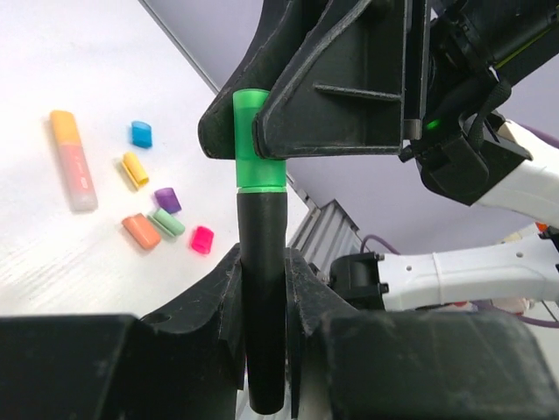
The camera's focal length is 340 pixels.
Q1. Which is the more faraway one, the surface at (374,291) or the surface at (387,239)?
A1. The surface at (387,239).

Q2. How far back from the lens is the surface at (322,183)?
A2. Approx. 73.4 centimetres.

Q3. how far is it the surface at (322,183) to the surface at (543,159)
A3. Approx. 48.3 centimetres.

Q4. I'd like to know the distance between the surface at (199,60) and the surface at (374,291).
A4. Approx. 56.2 centimetres.

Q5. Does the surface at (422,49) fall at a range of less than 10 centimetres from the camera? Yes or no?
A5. No.

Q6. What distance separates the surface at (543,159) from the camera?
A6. Approx. 26.4 centimetres.

